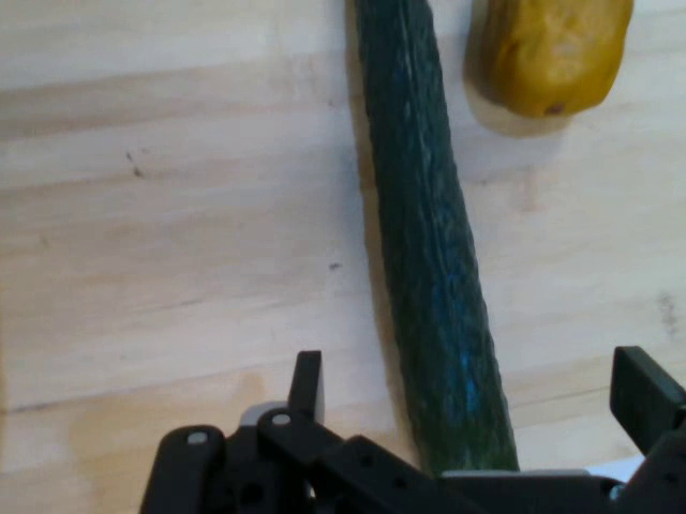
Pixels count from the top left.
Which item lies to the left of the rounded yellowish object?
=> A long, dark green cucumber.
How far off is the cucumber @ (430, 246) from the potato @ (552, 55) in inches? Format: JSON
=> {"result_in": 3.8}
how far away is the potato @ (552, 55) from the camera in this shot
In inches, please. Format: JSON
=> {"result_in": 10.7}
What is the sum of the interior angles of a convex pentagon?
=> The interior angles of a convex pentagon sum to 540 degrees.
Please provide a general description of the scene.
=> A long, dark green cucumber lies on a pale wooden surface, with a rounded, yellowish-brown object resembling a potato near the top right. The black parts of a gripper, including two fingers, are visible along the bottom of the view.
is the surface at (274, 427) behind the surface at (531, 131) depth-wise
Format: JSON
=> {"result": false}
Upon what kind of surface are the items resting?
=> The items are resting on a light-coloured wooden surface with visible grain.
